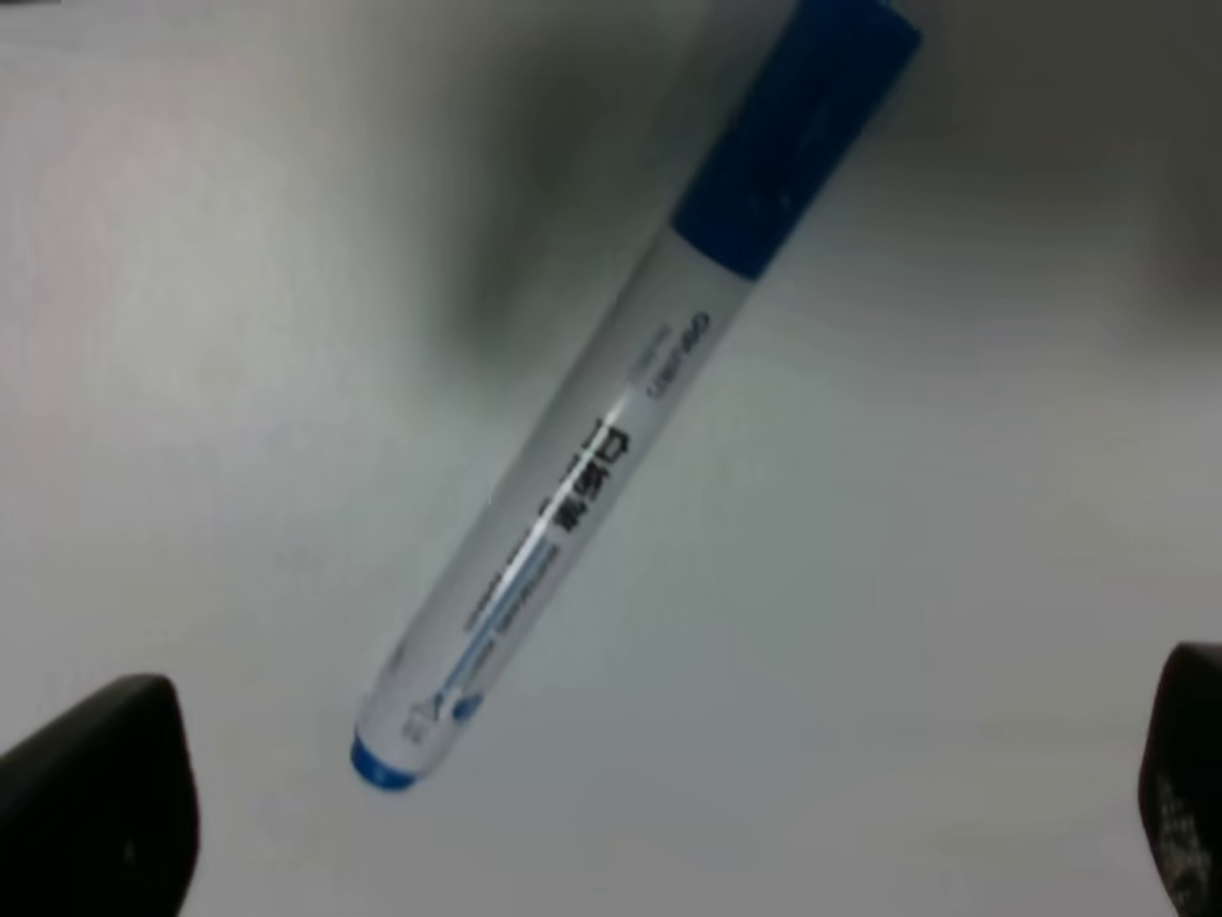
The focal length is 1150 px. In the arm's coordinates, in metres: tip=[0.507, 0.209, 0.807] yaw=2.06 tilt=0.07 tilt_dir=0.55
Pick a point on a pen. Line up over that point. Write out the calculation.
Pen: at (592, 438)
Going straight down, the gripper lands at: (639, 490)
Error right in the image ≈ -0.007 m
Error up in the image ≈ 0.010 m
Image right, in the arm's axes = (cos(yaw), sin(yaw)) = (cos(2.06), sin(2.06)) = (-0.470, 0.883)
Image up, in the arm's axes = (-sin(yaw), cos(yaw)) = (-0.883, -0.470)
Move = error right × image right + error up × image up = -0.007 × (-0.470, 0.883) + 0.010 × (-0.883, -0.470) = (-0.006, -0.011) m
Target = tip + move = (0.507, 0.209) + (-0.006, -0.011) = (0.501, 0.198) m
Length of the move = √((-0.006)² + (-0.011)²) = 0.013 m
Lined up before the move (within 0.02 m)? 0.013 < 0.02, so yes
